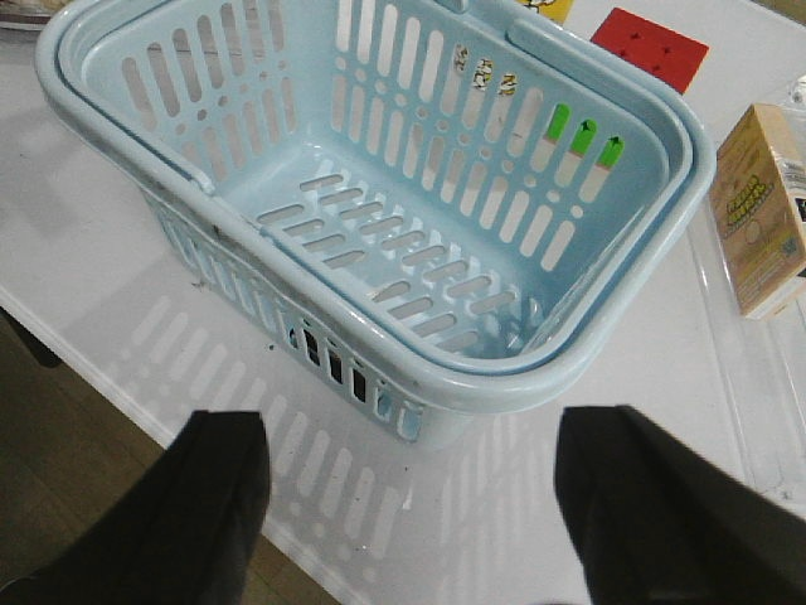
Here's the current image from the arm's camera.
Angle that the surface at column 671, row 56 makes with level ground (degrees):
2
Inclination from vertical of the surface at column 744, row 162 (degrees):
1
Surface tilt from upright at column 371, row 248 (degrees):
89
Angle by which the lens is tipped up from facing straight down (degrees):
31
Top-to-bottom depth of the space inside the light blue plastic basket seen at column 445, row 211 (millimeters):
180
